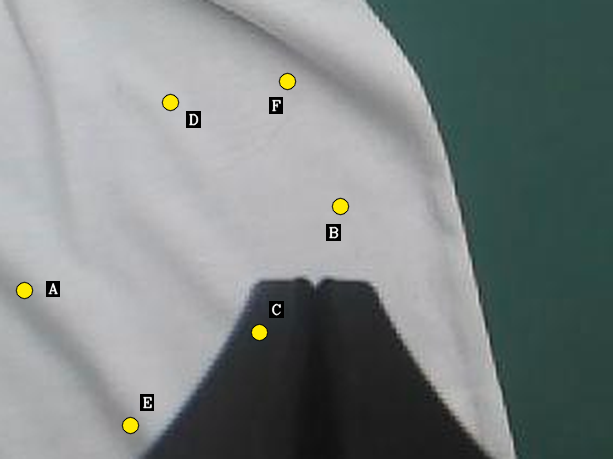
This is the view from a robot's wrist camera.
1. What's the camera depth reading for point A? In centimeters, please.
35.4 centimeters.
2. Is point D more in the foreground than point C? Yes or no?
No.
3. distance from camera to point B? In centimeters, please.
36.1 centimeters.
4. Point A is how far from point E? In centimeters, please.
5.5 centimeters.
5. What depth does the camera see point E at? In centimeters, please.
35.1 centimeters.
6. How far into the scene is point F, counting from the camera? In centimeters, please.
36.3 centimeters.
